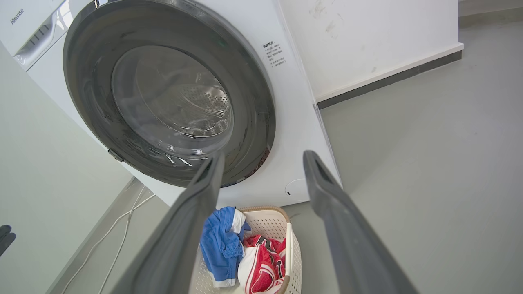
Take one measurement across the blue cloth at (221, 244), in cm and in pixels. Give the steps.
Physical size ≈ 19.6 cm
Edge pixels: (213, 276), (232, 207)
Size in pixels = √((232 − 213)² + (276 − 207)²) = 72 px
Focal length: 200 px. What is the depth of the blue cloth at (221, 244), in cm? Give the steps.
Depth = focal length × physical size / size in pixels = 200 × 19.6 / 72 = 54.4 cm
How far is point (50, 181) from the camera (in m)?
0.97
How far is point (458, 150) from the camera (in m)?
0.59
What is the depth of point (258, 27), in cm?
36.4
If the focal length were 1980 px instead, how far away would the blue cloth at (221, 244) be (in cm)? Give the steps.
Depth = focal length × physical size / size in pixels = 1980 × 19.6 / 72 = 539.0 cm
